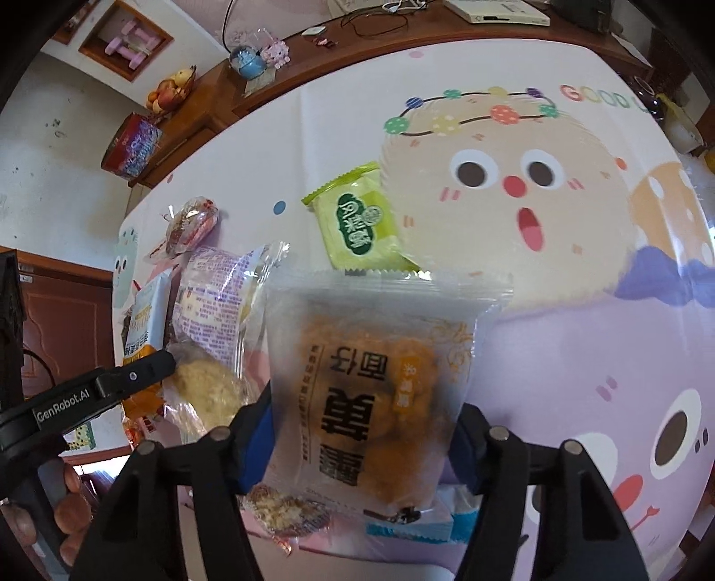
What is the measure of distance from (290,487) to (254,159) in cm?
22.9

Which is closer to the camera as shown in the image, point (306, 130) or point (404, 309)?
point (404, 309)

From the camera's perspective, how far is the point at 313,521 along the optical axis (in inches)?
4.63

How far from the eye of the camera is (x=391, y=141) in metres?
0.15

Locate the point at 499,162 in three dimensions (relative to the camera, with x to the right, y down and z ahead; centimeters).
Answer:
(8.4, -8.6, 12.9)

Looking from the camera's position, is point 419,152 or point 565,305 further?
point 419,152

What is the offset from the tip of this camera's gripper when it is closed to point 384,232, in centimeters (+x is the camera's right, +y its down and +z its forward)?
(1.2, -7.4, 0.3)

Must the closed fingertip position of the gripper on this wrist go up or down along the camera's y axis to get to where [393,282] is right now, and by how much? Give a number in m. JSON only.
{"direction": "up", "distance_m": 0.045}

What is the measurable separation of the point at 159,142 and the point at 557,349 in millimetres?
1143

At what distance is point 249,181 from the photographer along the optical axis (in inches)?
7.45

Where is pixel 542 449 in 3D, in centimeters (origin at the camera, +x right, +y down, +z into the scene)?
(6.1, 4.7, 6.7)

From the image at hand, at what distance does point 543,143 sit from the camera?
0.12m

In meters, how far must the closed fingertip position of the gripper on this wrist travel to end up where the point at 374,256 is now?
0.06

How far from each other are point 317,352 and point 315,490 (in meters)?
0.06

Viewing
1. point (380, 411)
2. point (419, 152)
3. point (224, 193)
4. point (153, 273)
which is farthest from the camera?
point (153, 273)

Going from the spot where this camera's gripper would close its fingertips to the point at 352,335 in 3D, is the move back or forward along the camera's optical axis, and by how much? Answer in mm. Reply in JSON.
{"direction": "back", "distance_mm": 39}

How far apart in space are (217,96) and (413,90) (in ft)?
2.77

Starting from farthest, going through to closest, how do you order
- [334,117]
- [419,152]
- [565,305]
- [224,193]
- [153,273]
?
[153,273], [224,193], [334,117], [419,152], [565,305]

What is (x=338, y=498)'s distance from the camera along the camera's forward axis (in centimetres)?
9.1

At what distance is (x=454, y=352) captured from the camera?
0.08 m

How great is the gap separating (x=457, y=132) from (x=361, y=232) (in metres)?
0.10

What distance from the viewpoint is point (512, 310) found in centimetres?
12.3

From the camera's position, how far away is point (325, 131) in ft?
0.56

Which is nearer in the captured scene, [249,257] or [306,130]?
[249,257]

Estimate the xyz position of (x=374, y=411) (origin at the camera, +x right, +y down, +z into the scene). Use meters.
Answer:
(0.005, 0.034, 0.085)

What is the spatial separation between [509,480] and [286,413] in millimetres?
80

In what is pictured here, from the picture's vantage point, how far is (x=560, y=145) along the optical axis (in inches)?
4.54
